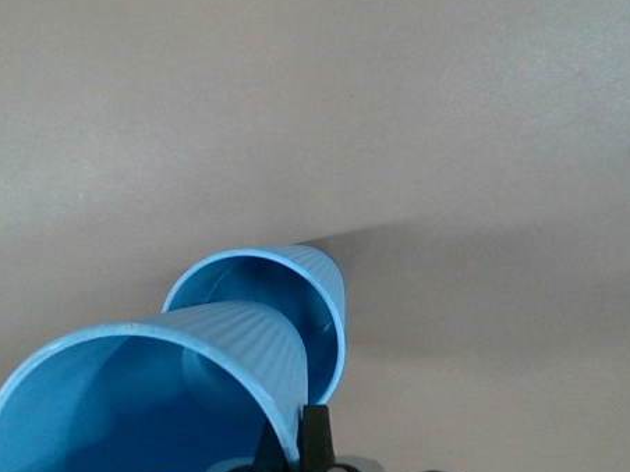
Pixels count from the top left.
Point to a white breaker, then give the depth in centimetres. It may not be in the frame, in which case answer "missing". missing
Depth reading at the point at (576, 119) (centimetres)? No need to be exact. 29
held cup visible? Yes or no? Yes
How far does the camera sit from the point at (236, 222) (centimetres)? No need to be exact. 34
